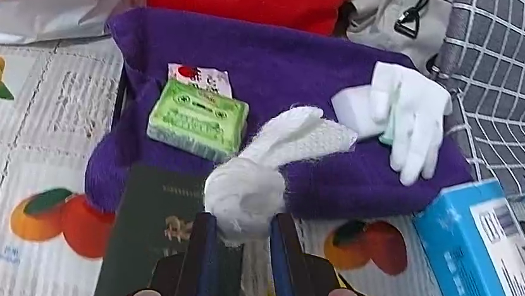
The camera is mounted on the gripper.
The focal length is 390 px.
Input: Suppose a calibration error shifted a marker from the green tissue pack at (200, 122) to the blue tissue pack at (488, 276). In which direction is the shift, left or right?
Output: Right
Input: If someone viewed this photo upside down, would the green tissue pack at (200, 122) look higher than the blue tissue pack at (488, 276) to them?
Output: No
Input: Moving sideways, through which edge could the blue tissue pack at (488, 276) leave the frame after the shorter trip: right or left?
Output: Right
